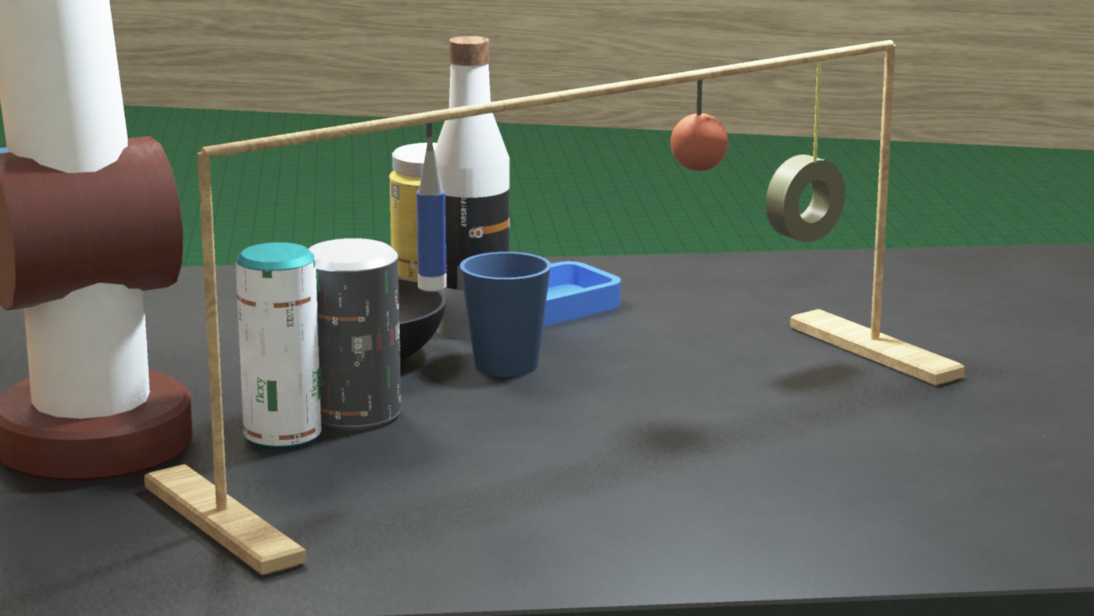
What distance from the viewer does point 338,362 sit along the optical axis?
1469mm

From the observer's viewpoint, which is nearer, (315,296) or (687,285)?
(315,296)

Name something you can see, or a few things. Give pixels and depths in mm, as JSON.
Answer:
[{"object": "can", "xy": [278, 345], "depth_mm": 1425}, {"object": "marker", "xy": [430, 226], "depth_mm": 1357}]

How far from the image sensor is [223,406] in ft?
5.027

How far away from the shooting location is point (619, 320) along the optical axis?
171.5cm

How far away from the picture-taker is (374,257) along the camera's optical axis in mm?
1462

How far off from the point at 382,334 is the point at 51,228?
0.798 ft

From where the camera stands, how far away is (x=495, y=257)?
161.7 cm

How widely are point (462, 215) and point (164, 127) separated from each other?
3.711m

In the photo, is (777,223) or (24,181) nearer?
(24,181)

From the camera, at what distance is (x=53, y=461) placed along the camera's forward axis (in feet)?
4.575

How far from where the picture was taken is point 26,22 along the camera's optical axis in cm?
136.1

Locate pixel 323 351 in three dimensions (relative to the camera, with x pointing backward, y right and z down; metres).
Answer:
(-1.471, -0.154, 0.030)

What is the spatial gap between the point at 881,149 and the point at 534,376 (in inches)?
12.14

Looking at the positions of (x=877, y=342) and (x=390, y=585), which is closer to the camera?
(x=390, y=585)

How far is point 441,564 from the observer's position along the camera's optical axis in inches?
50.47

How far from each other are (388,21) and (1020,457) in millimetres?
3957

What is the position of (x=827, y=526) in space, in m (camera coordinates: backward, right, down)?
(-1.335, 0.175, 0.137)
